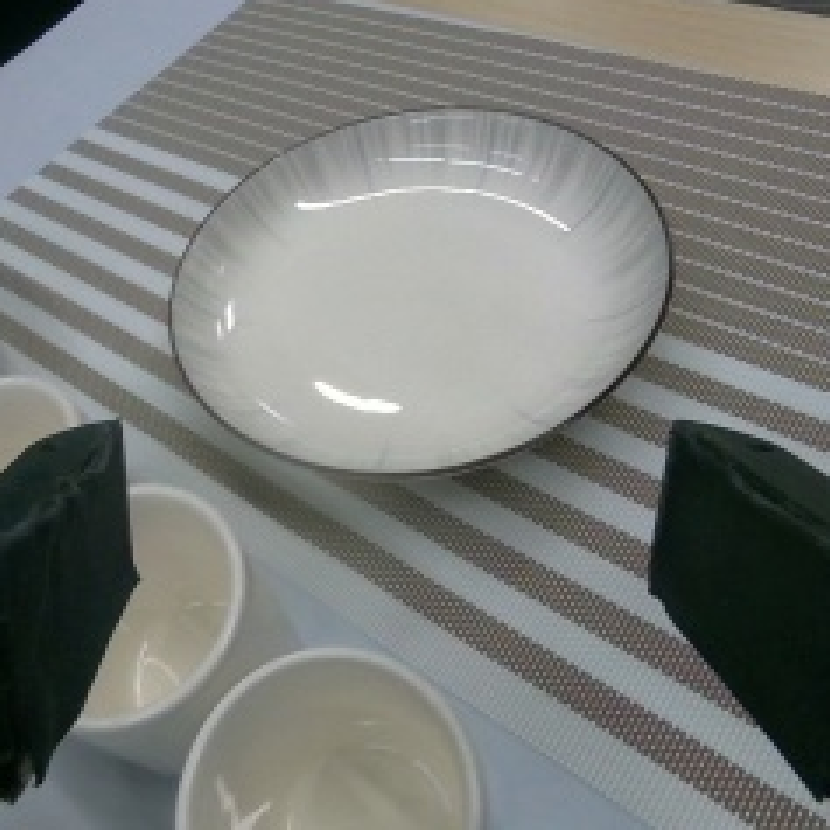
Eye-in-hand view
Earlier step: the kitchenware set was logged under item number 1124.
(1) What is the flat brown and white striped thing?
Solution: It is a woven placemat.
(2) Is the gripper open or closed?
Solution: It's open.
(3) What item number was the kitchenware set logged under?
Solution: Item number 1124.
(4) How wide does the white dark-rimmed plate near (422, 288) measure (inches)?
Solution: 7.1
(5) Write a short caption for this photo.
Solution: An empty plate sits on a striped placemat beside white cups, seen between a gripper's dark fingers.
